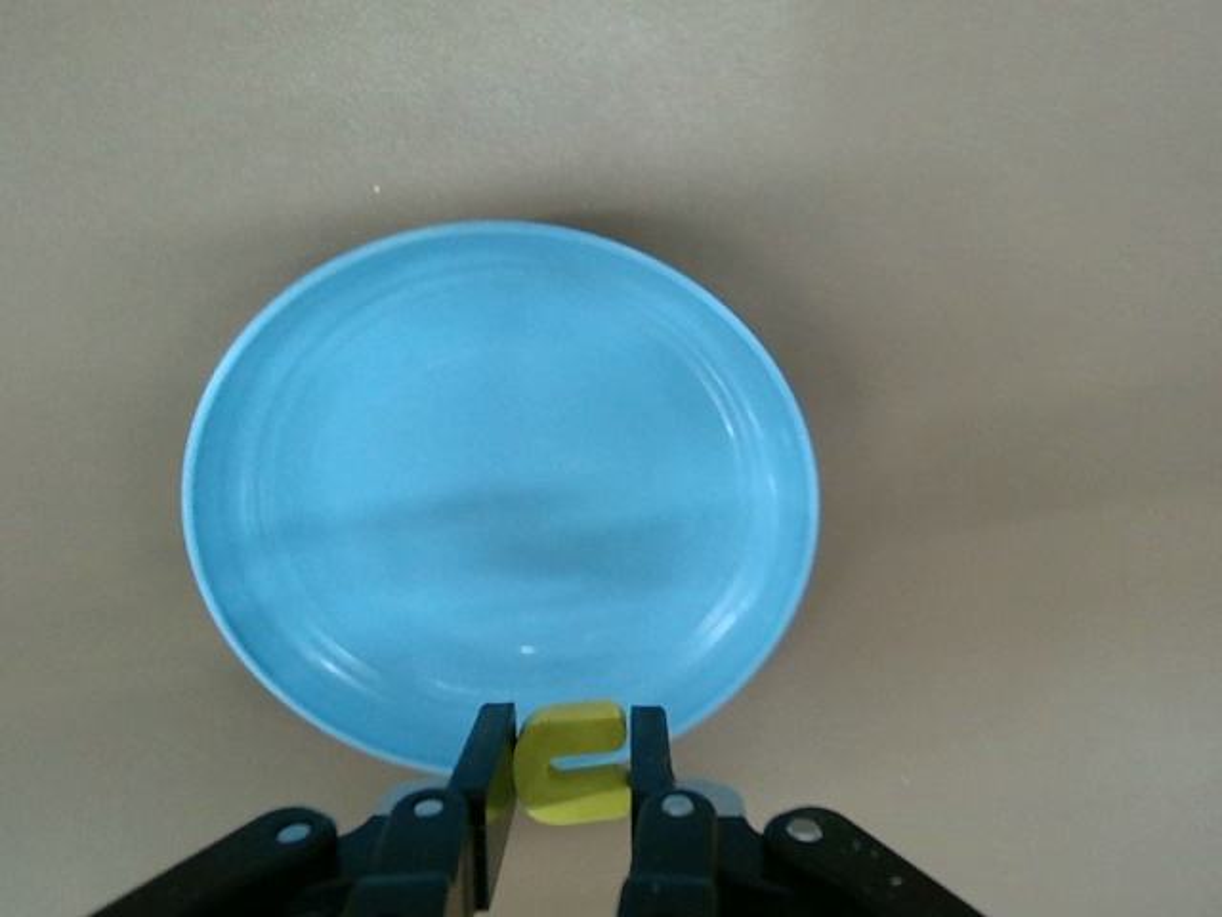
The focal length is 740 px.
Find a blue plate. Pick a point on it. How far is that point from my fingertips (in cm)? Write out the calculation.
Where the fingertips would meet: at (570, 746), depth ~ 16.4 cm
Blue plate: at (503, 467), depth ~ 24.4 cm
Ahead = object depth - fingertip depth = 24.4 - 16.4 = 8.0 cm
Right of the fingertips ~ -2.7 cm
Down from the fingertips ~ -6.2 cm
Distance = sqrt(ahead**2 + right**2 + down**2) = sqrt(8.0**2 + (-2.7)**2 + (-6.2)**2) = 10.5 cm
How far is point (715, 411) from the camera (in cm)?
24.0
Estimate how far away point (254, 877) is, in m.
0.099
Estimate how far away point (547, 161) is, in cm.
21.2
